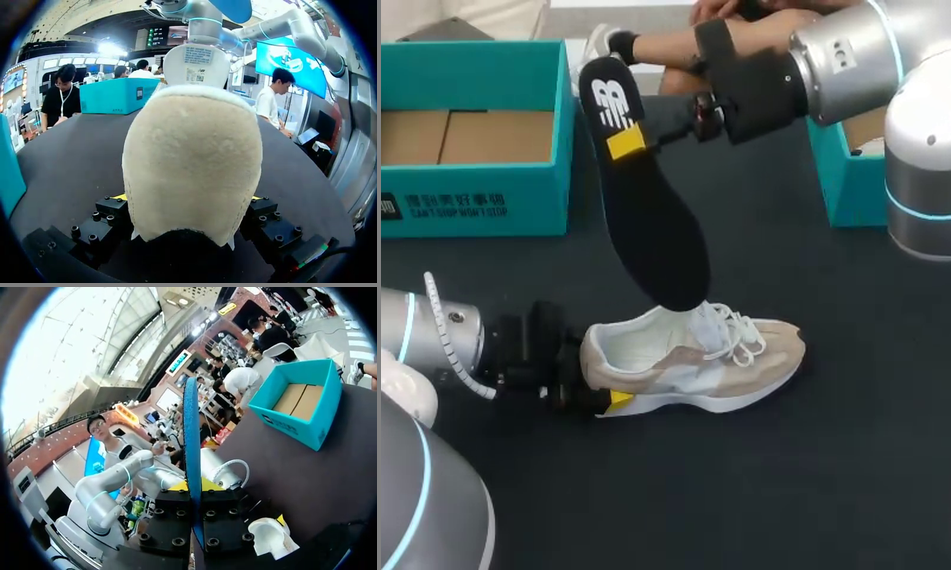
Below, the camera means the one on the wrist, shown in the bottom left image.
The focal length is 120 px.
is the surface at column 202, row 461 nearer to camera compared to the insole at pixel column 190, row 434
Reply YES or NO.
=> NO.
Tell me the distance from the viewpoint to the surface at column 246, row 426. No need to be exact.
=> 71 cm.
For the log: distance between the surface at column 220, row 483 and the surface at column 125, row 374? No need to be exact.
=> 696 cm.
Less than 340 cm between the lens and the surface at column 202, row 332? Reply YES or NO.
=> NO.
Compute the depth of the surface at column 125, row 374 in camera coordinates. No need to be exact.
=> 520 cm.
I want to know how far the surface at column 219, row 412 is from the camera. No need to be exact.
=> 275 cm.
